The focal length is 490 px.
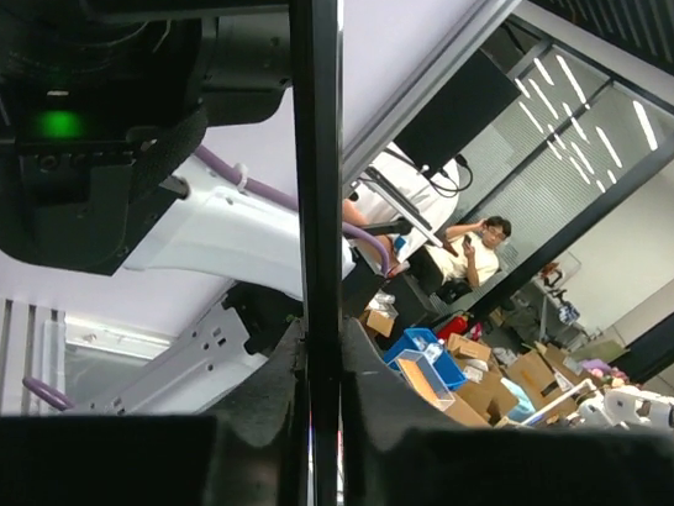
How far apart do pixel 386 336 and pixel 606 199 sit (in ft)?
7.45

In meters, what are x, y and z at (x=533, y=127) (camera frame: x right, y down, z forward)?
(1.775, -1.129, 4.385)

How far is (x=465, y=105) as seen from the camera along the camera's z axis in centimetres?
82.3

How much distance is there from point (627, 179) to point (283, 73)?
4.38m

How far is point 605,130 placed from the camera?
4.05m

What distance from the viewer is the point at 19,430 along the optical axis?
0.03m

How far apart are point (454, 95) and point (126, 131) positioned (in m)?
0.73

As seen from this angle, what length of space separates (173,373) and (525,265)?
164.10 inches

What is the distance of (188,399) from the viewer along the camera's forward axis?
0.41m

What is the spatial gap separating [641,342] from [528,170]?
169.1cm

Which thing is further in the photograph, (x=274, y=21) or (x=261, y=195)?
(x=261, y=195)

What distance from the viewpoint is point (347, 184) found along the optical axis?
0.70 metres

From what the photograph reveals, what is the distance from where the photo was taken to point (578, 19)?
4.22 metres

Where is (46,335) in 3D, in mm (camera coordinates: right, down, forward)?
(-401, 113, 656)

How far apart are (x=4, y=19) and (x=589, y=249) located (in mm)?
4488

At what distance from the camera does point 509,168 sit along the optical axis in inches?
174.22

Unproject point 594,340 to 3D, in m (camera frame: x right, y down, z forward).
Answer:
(2.098, 0.710, 3.920)

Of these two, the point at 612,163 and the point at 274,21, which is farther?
the point at 612,163

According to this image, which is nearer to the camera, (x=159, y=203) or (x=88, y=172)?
(x=88, y=172)

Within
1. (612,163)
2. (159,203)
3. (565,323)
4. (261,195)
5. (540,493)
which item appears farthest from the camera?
(565,323)

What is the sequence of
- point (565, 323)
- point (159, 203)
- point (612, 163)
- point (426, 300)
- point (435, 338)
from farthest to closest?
point (565, 323)
point (612, 163)
point (426, 300)
point (435, 338)
point (159, 203)

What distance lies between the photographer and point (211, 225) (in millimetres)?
256

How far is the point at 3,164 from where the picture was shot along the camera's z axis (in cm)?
16.9
